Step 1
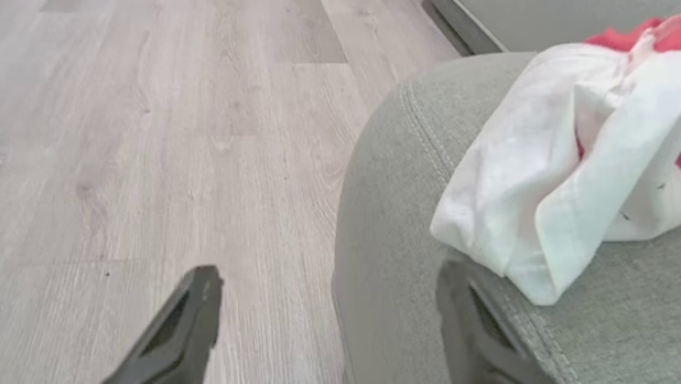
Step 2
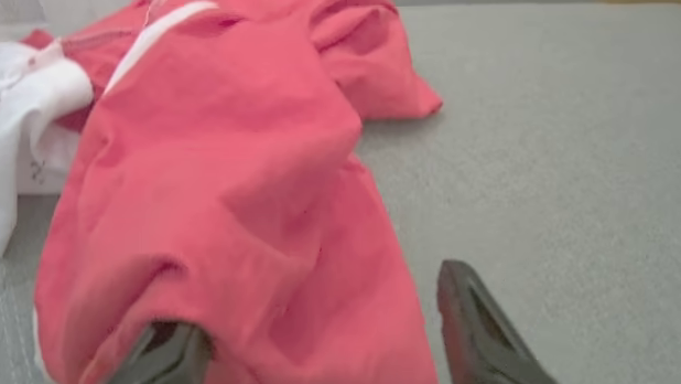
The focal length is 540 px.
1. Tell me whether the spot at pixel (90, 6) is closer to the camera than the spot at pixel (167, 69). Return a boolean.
False
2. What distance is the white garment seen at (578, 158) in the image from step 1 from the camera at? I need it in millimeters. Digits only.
224
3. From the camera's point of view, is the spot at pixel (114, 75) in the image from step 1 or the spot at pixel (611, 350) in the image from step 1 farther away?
spot at pixel (114, 75) in the image from step 1
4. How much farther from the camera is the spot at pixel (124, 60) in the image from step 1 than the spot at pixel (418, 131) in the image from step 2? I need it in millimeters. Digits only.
806
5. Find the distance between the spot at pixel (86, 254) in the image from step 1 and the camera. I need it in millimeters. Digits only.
728
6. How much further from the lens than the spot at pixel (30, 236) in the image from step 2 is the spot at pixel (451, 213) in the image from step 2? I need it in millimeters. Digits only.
51
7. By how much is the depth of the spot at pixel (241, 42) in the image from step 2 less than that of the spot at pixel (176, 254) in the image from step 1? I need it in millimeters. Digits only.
524
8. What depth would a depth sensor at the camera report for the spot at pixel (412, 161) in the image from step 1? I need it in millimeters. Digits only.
355
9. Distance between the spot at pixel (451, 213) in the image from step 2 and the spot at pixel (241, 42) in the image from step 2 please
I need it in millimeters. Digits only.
169
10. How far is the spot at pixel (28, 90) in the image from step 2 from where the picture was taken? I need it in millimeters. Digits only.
254
